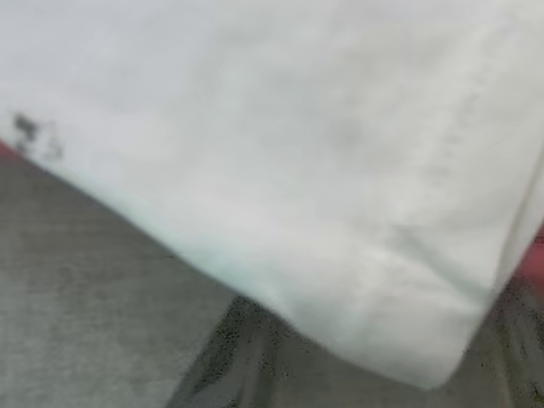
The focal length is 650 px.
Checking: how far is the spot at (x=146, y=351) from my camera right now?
Approximately 9.2 cm
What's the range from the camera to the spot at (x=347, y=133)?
Approximately 8.9 cm
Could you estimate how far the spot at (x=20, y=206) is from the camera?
Approximately 10.3 cm
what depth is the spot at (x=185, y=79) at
Approximately 9.4 cm
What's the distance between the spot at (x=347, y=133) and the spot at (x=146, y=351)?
Approximately 4.0 cm
